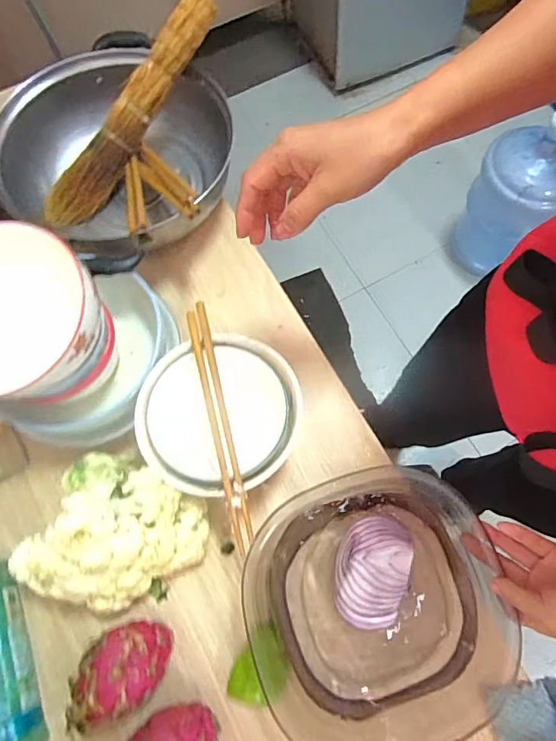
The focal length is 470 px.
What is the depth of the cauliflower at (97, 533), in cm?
41.4
